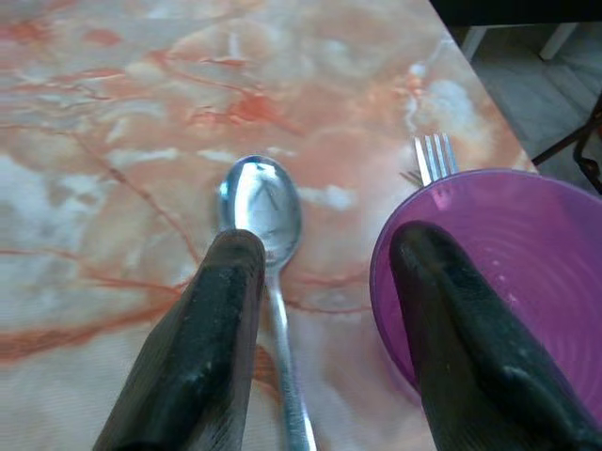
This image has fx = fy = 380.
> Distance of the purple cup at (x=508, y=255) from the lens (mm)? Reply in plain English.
Somewhere near 138 millimetres.
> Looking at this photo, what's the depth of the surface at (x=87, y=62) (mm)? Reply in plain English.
Looks like 258 millimetres.
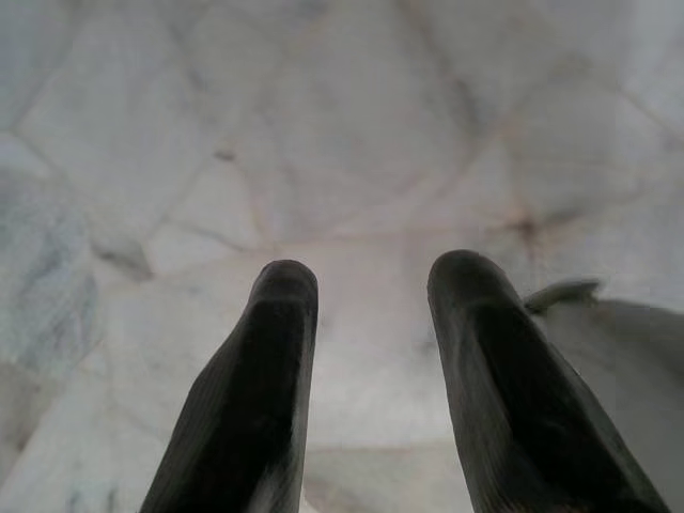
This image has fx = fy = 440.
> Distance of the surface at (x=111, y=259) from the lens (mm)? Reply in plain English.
Somewhere near 786 millimetres.
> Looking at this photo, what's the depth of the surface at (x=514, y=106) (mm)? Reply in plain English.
Looks like 624 millimetres.
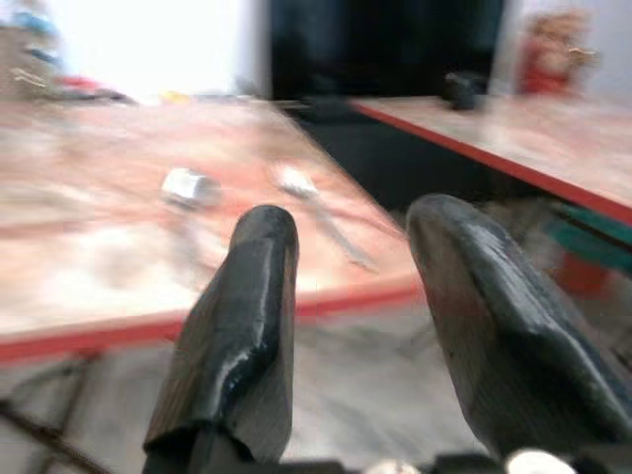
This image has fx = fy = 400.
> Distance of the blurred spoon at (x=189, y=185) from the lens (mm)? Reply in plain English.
Somewhere near 367 millimetres.
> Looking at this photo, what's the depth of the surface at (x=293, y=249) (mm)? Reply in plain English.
Looks like 88 millimetres.
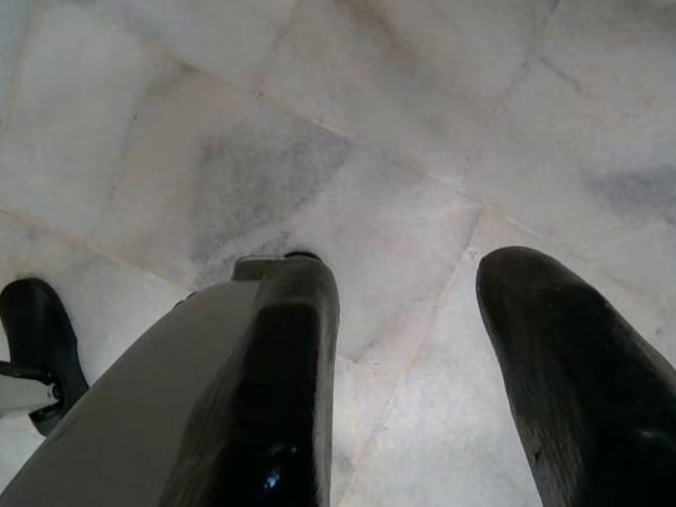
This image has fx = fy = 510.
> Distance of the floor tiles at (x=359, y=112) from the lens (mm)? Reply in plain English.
Somewhere near 616 millimetres.
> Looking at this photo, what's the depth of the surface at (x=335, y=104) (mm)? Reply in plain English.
Looks like 615 millimetres.
